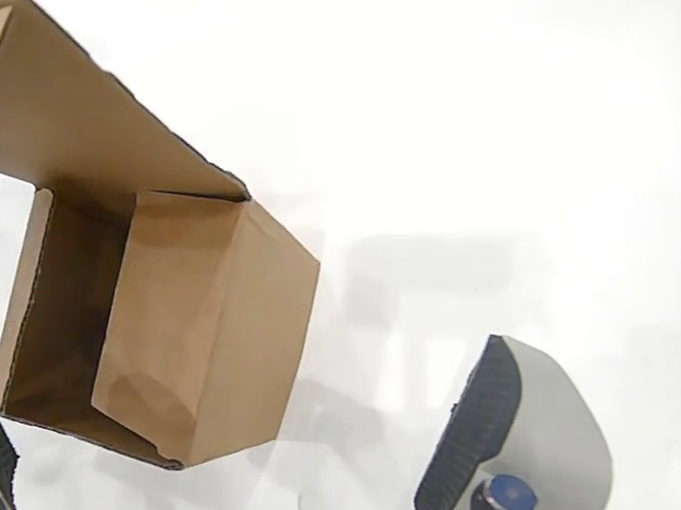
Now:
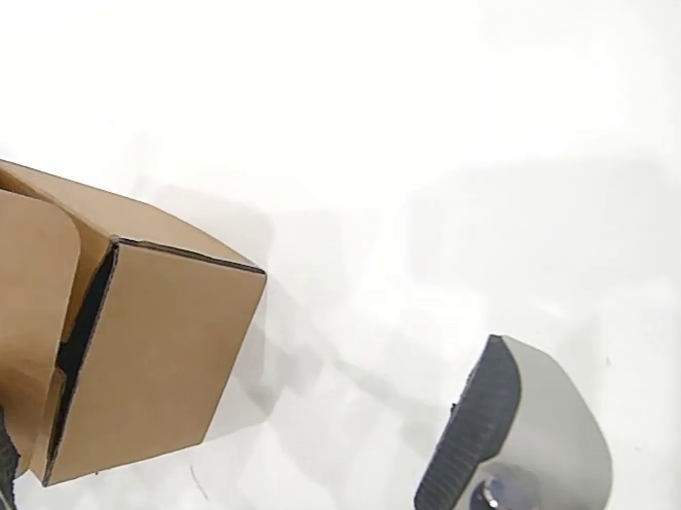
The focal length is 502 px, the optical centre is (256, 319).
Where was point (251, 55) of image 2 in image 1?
[534, 104]
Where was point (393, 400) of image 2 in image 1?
out of view
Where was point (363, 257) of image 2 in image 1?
[588, 372]
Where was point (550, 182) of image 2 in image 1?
out of view
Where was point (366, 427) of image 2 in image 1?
out of view
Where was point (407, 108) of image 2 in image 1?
out of view
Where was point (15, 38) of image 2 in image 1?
out of view
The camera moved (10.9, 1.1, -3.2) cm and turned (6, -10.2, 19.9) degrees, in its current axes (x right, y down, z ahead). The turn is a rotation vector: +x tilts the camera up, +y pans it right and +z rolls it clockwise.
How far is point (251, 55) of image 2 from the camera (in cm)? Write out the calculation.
Match in image 1: (534, 104)
Lens distortion: too large to triangulate
Depth by eye ≈ 20.9 cm
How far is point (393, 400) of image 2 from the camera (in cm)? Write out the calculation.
Match in image 1: out of view, so can't triangulate
Depth by eye ≈ 17.6 cm
